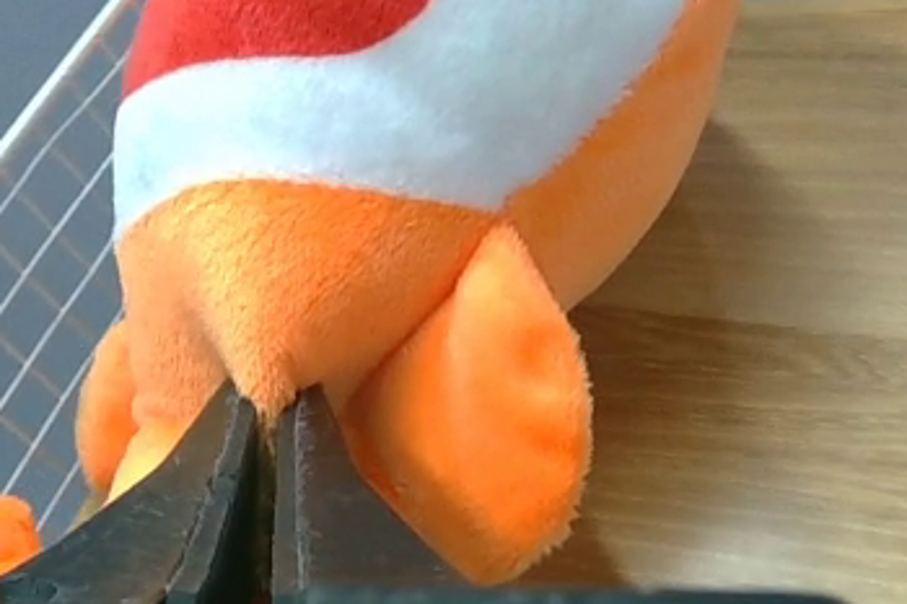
Point to a big orange shark, then give the depth in inches.
Answer:
<418, 50>, 6 inches
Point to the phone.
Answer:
can't see any phone
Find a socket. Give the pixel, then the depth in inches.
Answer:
no socket visible
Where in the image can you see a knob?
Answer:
no knob in this image
